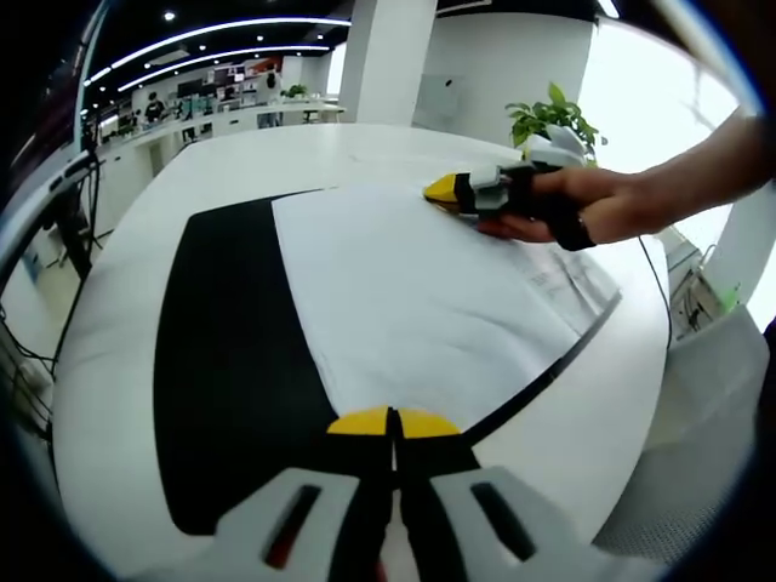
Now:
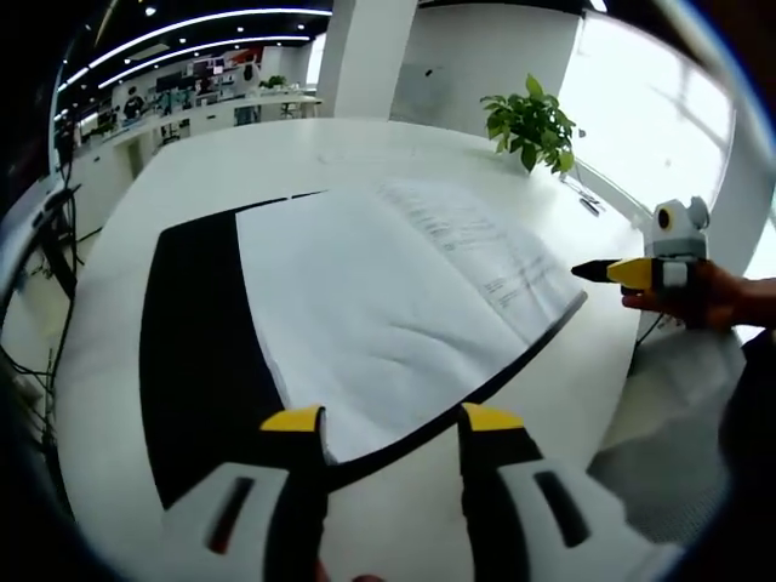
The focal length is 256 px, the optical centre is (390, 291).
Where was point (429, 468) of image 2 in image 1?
[495, 464]
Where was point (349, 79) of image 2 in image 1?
[371, 88]
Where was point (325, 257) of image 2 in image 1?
[371, 244]
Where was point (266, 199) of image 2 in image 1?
[302, 189]
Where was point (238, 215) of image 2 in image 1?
[274, 202]
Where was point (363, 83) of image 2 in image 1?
[384, 92]
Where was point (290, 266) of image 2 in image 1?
[334, 250]
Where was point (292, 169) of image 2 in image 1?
[326, 165]
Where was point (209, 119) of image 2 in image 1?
[232, 124]
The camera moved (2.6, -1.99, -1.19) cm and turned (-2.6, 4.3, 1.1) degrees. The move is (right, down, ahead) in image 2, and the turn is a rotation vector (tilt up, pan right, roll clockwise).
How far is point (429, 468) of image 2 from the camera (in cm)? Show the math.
Match in image 1: (495, 464)
Lens distortion: too large to triangulate
Depth ~ 12.6 cm
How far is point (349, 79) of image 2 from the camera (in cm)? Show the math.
Match in image 1: (371, 88)
Lens distortion: too large to triangulate
Depth ~ 194.7 cm
